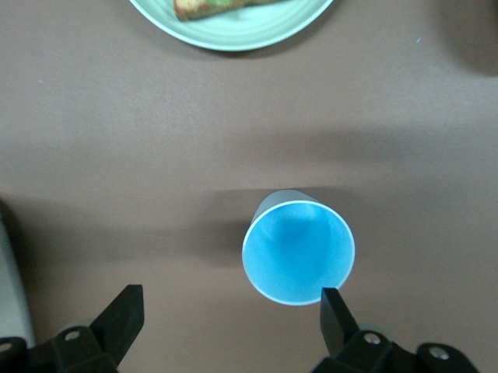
What distance is the blue cup from the camera at?
[A] 179 mm
[B] 281 mm
[C] 441 mm
[D] 693 mm
Answer: [B]
Where does the blue cup sit laterally compared with the fingertips?
[A] right by 54 mm
[B] left by 54 mm
Answer: [A]
